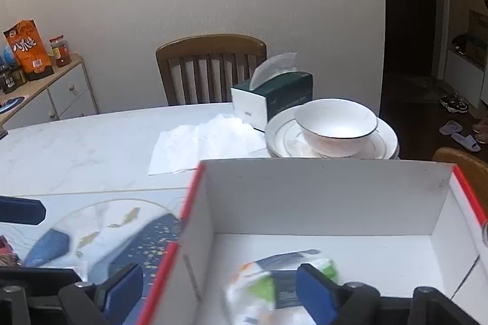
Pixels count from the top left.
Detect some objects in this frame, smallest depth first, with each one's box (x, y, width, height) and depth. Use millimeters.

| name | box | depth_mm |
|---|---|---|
| white bowl | [295, 99, 83, 58] | 448 |
| white plate | [265, 106, 134, 53] | 480 |
| green tissue box | [231, 71, 82, 60] | 561 |
| white paper napkin | [148, 115, 118, 60] | 569 |
| orange snack bag | [4, 20, 50, 60] | 1022 |
| glass jar | [50, 35, 21, 32] | 1181 |
| wooden chair | [156, 34, 111, 72] | 1195 |
| slipper | [451, 133, 30, 20] | 1696 |
| slipper | [439, 120, 23, 15] | 1854 |

